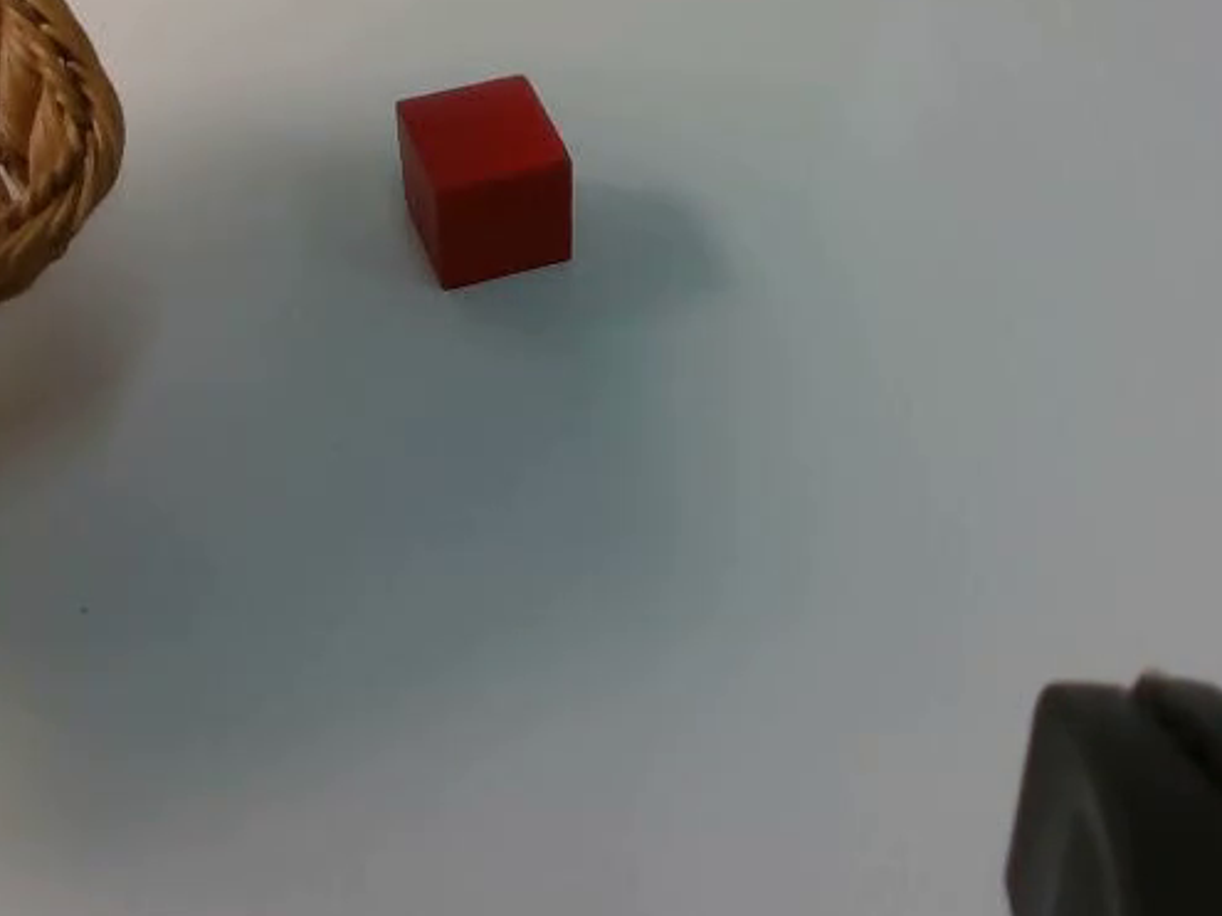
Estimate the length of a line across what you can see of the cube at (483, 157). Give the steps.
Real size ≈ 6.9 cm
Opposite edges: (468, 84), (508, 275)
Size in pixels = √((508 − 468)² + (275 − 84)²) = 195 px
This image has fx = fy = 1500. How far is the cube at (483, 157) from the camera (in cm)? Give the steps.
Depth = focal length × real size ÷ size in pixels = 1500 × 6.9 ÷ 195 = 53.1 cm
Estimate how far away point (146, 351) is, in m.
0.52
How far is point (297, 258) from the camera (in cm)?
54.8
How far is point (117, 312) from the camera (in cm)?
53.0
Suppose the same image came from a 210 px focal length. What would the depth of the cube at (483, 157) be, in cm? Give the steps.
Depth = focal length × real size ÷ size in pixels = 210 × 6.9 ÷ 195 = 7.4 cm
